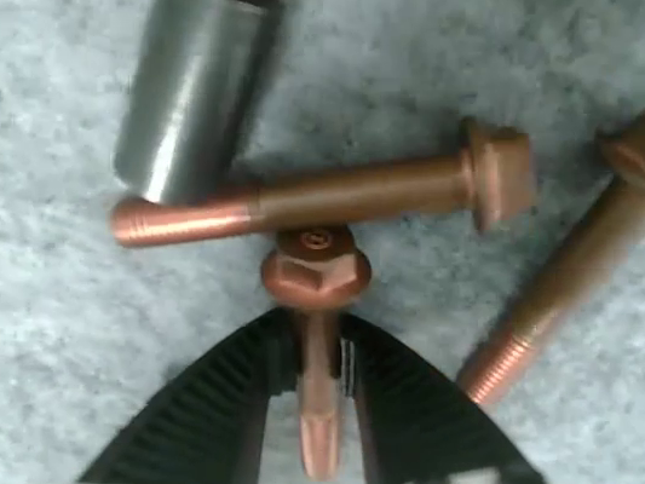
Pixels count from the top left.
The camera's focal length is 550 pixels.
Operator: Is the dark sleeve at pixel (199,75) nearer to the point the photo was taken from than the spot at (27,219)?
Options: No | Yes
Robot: Yes
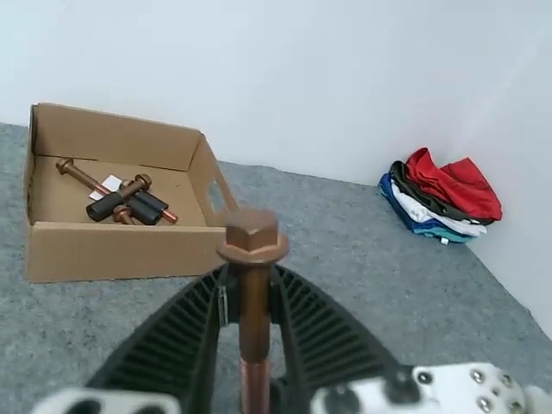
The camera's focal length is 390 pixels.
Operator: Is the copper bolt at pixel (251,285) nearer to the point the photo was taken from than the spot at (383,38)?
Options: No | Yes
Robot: Yes
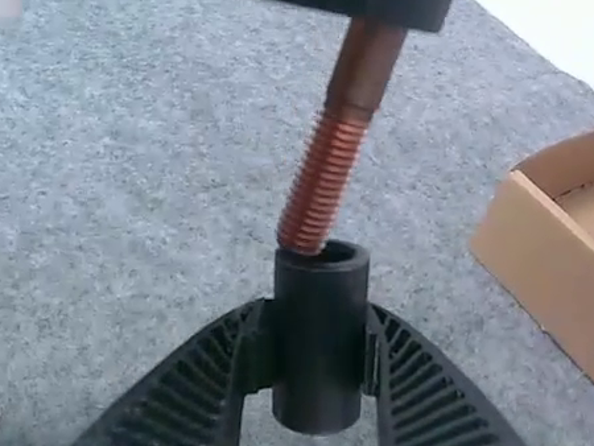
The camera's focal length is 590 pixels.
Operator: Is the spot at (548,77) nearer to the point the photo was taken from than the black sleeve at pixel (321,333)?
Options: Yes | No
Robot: No
